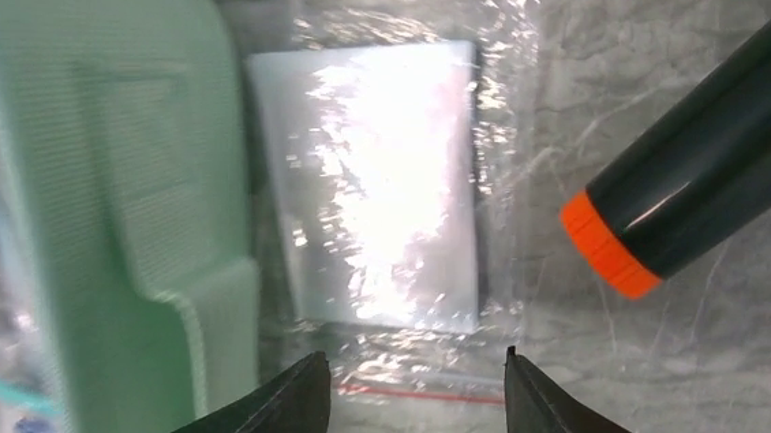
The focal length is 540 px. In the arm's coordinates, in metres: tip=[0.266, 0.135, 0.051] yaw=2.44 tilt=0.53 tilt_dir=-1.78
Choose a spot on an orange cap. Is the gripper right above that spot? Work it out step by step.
Orange cap: at (605, 253)
Spot straight below the gripper: (452, 307)
Gap right in the image: about 0.046 m
Gap up in the image: about 0.034 m
Image right, in the arm's axes = (cos(yaw), sin(yaw)) = (cos(2.44), sin(2.44)) = (-0.764, 0.645)
Image up, in the arm's axes = (-sin(yaw), cos(yaw)) = (-0.645, -0.764)
Move = gap right * image right + gap up * image up = 0.046 * (-0.764, 0.645) + 0.034 * (-0.645, -0.764) = (-0.057, 0.004) m
Target = tip + move = (0.266, 0.135) + (-0.057, 0.004) = (0.209, 0.139) m
Distance to move = sqrt((-0.057)^2 + 0.004^2) = 0.057 m
Lined up (within 0.02 m)? 0.057 >= 0.02, so no
